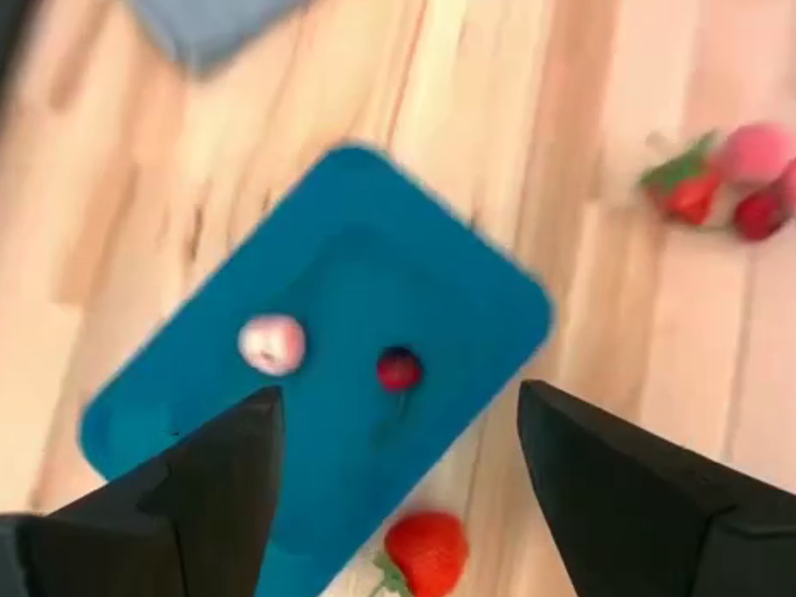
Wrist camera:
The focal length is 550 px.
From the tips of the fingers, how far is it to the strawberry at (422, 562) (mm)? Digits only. 169
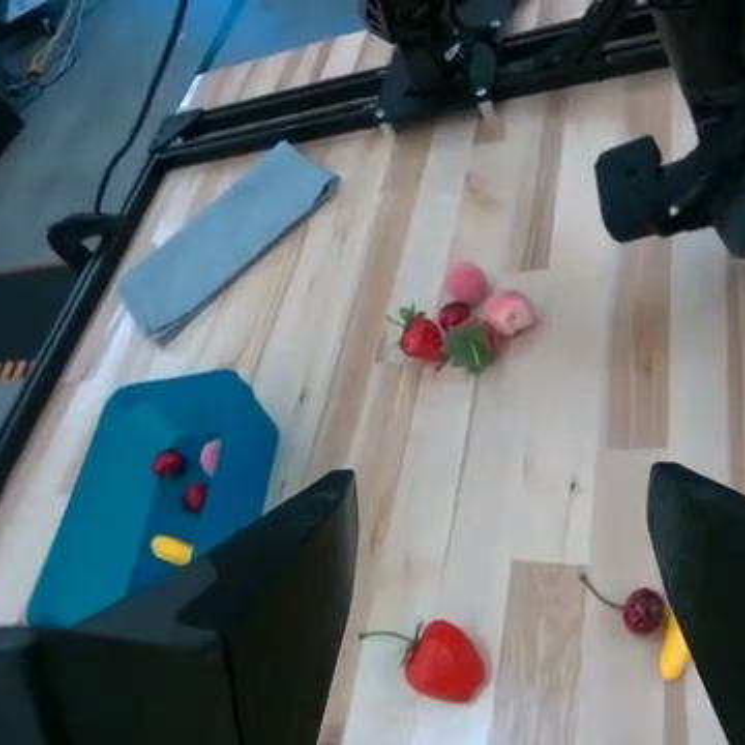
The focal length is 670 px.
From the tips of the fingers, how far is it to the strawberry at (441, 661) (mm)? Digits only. 286
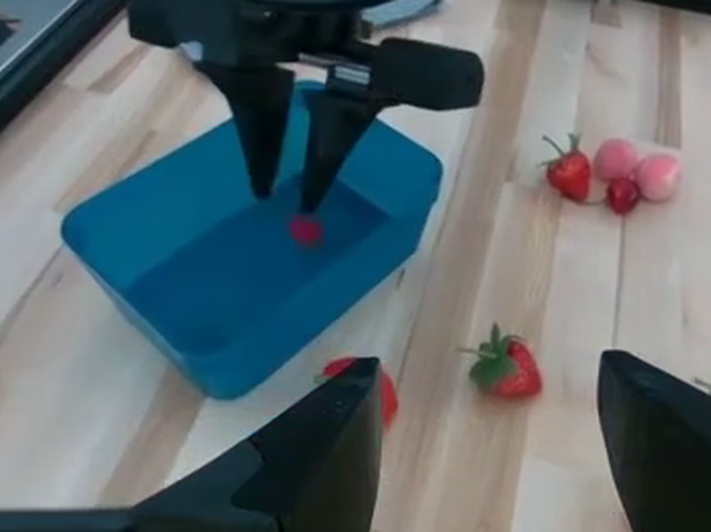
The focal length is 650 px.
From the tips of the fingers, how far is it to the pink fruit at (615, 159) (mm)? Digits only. 397
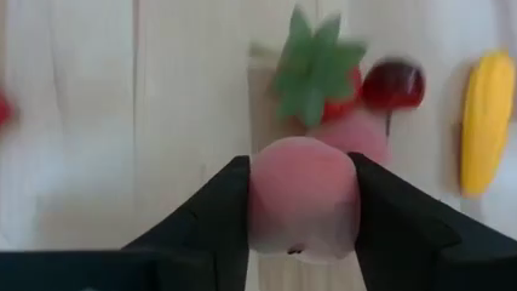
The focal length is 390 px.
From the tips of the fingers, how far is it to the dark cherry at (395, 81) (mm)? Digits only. 63
